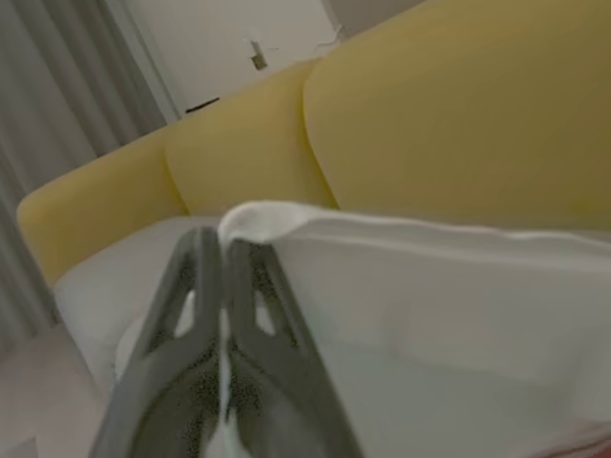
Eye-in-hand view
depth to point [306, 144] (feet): 4.9
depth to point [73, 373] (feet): 7.7
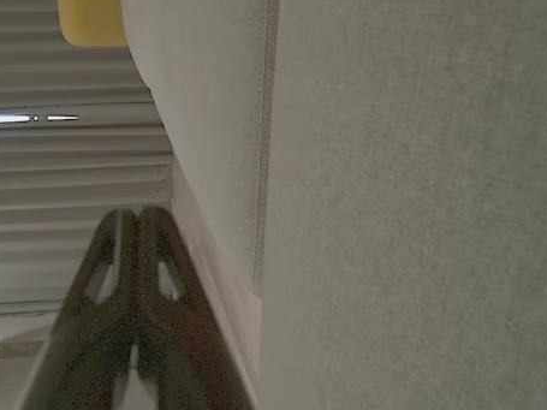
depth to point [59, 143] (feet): 12.0
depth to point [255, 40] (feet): 1.9
